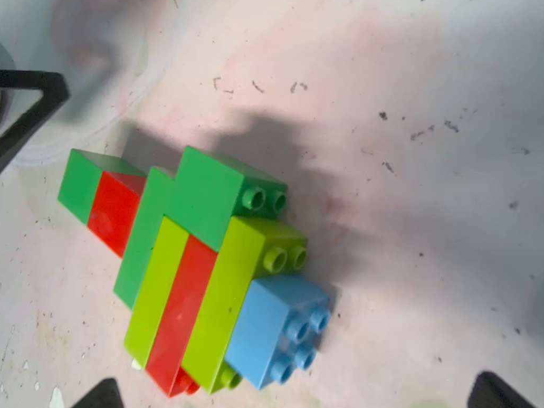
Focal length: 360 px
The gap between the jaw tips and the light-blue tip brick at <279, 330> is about 1 in.
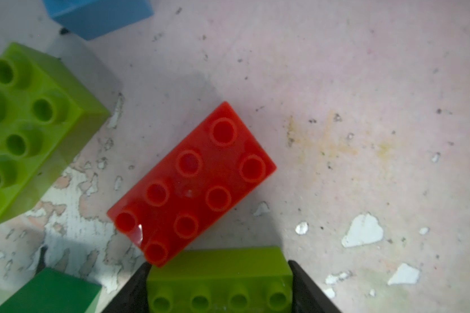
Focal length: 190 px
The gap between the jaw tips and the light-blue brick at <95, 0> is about 4 in.
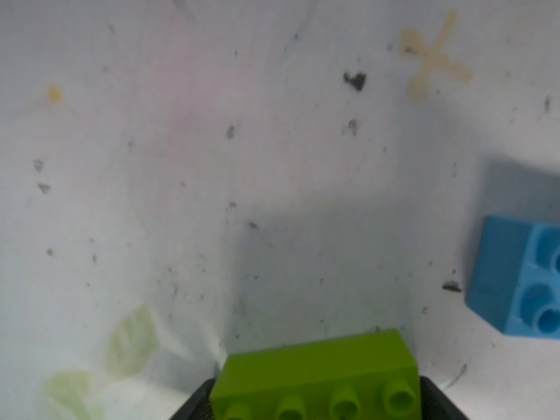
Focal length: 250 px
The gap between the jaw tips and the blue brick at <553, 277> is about 3 in.
